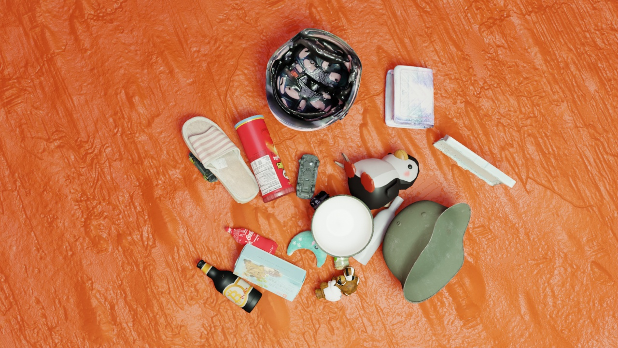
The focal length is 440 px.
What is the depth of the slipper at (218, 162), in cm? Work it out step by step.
Edge pixels: (187, 120), (256, 196)
True size across the line of sight ≈ 26.3 cm
Apparent size = √((256 - 187)² + (196 - 120)²) = 103 px
Depth = focal length · true size / apparent size = 440 · 26.3 / 103 = 112.3 cm
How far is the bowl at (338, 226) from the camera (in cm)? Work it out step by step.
Edge pixels: (310, 227), (373, 227)
True size across the line of sight ≈ 15.5 cm
Apparent size = 373 - 310 = 63 px
Depth = focal length · true size / apparent size = 440 · 15.5 / 63 = 108.3 cm
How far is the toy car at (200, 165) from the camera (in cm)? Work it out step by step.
Edge pixels: (188, 153), (216, 181)
True size across the line of sight ≈ 10.4 cm
Apparent size = √((216 - 188)² + (181 - 153)²) = 40 px
Depth = focal length · true size / apparent size = 440 · 10.4 / 40 = 114.4 cm
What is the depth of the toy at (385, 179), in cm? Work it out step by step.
Edge pixels: (343, 167), (419, 168)
True size across the line of sight ≈ 19.4 cm
Apparent size = √((419 - 343)² + (168 - 167)²) = 76 px
Depth = focal length · true size / apparent size = 440 · 19.4 / 76 = 112.3 cm
